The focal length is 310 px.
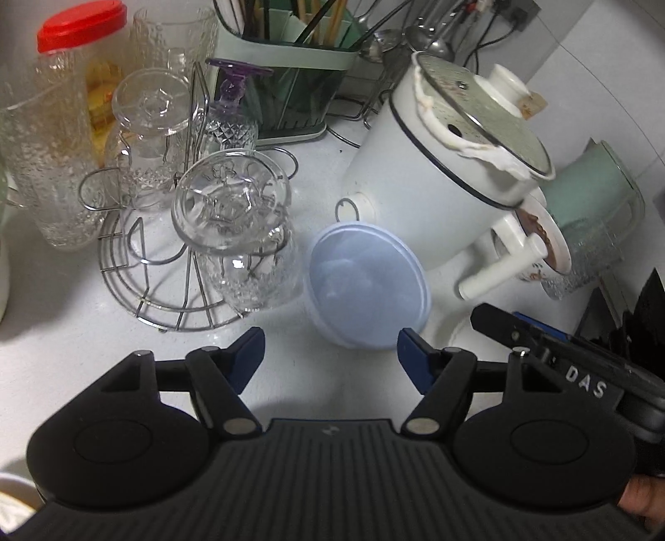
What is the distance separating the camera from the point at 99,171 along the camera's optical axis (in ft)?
0.529

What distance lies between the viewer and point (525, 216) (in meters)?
0.434

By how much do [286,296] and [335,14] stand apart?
0.258 m

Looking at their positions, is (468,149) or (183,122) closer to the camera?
(183,122)

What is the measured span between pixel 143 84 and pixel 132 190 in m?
0.085

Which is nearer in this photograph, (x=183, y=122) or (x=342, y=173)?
(x=183, y=122)

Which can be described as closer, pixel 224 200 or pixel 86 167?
pixel 224 200

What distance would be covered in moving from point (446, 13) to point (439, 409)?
15.94 inches

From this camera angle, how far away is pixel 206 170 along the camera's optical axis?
0.469ft

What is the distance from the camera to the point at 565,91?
0.560 meters

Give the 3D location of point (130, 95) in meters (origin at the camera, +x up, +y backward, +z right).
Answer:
(0.107, -0.148, -0.129)

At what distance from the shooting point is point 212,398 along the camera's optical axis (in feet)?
0.232

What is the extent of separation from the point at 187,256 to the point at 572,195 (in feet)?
2.045

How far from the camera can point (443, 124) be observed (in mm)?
205

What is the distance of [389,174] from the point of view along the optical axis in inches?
10.37

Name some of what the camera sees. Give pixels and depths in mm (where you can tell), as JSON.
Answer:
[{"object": "red-lidded jar", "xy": [83, 50]}, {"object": "white electric pot", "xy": [441, 167], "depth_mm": 223}, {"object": "wire rack", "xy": [166, 266]}, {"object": "pale blue plastic bowl", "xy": [368, 287], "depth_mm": 292}]

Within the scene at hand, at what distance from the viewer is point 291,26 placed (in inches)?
9.13

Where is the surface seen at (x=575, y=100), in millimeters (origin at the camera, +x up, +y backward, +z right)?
(426, -547, 643)
